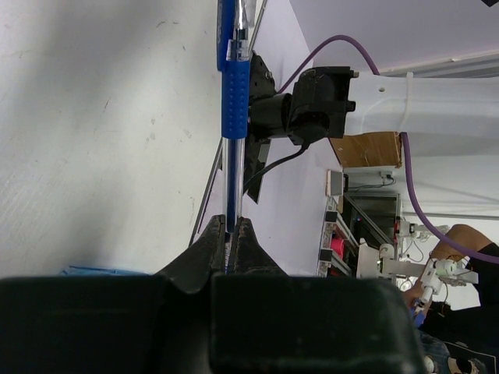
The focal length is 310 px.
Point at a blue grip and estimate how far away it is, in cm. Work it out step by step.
Position in the image: (236, 74)
Opposite edges: (233, 139), (236, 61)
Size in pixels = sqrt((236 - 233)**2 + (139 - 61)**2) = 78 px
True size ~ 2.8 cm
Distance from the camera = focal length * true size / size in pixels = 310 * 2.8 / 78 = 11.1 cm
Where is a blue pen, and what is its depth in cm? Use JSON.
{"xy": [232, 54], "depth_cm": 10.6}
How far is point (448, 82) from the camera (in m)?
0.336
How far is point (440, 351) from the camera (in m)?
0.870
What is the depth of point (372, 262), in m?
1.012
